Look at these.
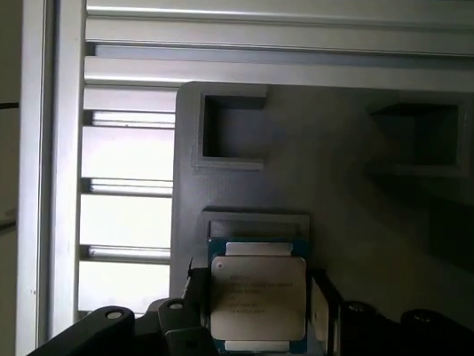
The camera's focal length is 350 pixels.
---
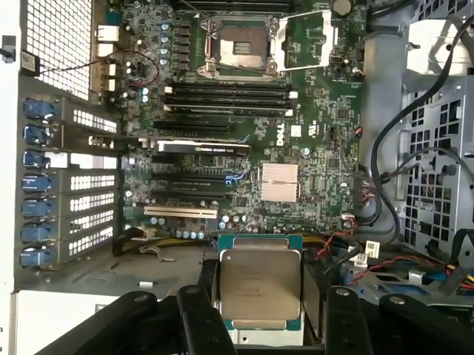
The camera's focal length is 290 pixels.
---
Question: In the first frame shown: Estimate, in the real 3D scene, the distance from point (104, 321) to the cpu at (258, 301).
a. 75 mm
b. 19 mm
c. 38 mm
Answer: a

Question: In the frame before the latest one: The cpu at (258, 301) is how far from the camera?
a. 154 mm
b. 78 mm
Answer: a

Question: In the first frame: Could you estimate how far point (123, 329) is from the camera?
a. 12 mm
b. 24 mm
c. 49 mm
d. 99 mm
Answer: d

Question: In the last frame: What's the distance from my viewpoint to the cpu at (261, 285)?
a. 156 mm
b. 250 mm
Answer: a

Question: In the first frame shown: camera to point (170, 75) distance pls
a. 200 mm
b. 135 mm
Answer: a

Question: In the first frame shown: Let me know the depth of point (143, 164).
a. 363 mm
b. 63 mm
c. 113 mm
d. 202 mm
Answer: d

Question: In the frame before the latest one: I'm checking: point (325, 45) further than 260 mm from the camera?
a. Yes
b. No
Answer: b

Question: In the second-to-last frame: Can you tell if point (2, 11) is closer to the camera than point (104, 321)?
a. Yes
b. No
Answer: b

